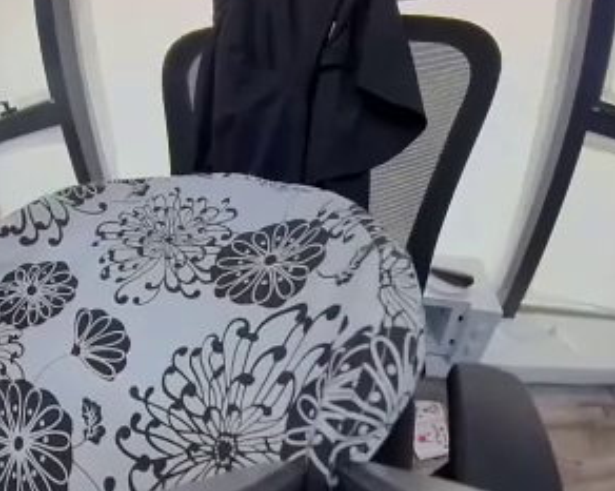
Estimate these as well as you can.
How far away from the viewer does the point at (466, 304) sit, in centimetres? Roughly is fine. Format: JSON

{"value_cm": 79}

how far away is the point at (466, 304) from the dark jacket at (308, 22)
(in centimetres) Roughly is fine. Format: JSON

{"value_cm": 74}

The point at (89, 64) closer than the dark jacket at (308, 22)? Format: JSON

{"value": false}

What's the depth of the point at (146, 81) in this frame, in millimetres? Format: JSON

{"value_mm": 935}

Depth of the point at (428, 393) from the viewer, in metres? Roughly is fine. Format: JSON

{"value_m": 0.88}

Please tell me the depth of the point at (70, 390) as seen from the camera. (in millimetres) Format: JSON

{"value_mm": 148}

